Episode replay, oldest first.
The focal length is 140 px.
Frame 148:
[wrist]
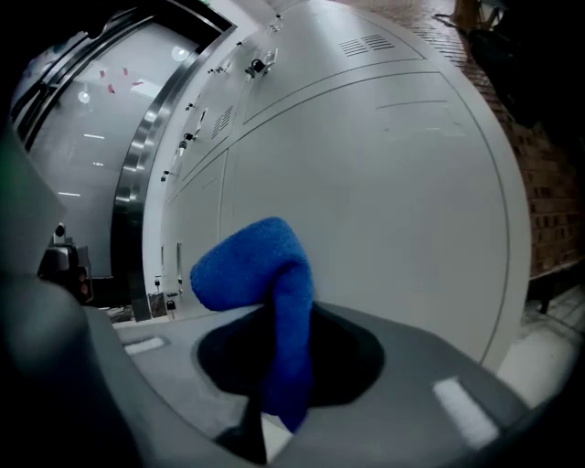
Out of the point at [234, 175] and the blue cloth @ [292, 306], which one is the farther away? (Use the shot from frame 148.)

the point at [234, 175]

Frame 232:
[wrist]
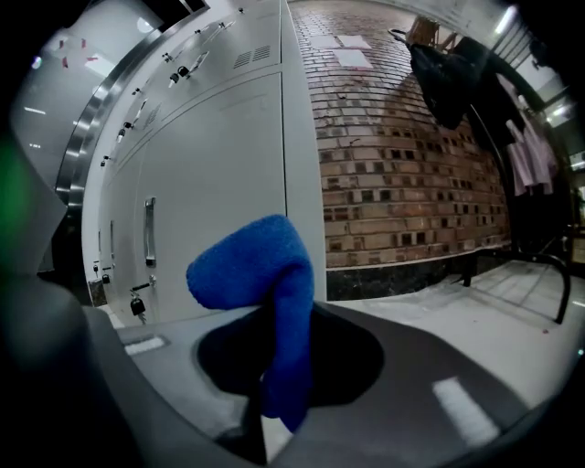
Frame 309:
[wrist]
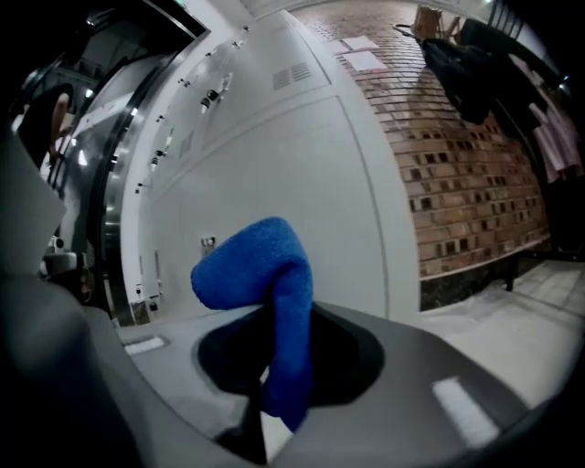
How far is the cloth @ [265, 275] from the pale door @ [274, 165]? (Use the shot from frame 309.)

12.8 centimetres

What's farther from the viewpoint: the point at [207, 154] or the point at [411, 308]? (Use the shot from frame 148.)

the point at [207, 154]

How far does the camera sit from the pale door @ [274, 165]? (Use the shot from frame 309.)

15.6 centimetres

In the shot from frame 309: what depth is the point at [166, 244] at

26.7 centimetres

